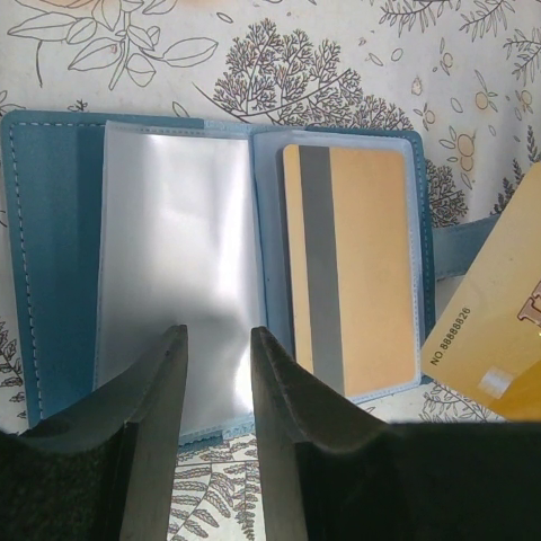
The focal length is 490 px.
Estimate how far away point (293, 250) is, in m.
0.16
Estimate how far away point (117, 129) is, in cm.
13.7
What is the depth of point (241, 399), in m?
0.16
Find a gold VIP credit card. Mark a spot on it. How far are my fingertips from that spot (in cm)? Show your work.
Where the fingertips would meet: at (219, 336), depth ≈ 14.9 cm
Gold VIP credit card: at (345, 183), depth ≈ 16.5 cm
Ahead = object depth − fingertip depth = 16.5 − 14.9 = 1.6 cm
Right of the fingertips ≈ 4.3 cm
Down from the fingertips ≈ -5.0 cm
Distance = √(ahead² + right² + down²) = √(1.6² + 4.3² + (-5.0)²) = 6.8 cm
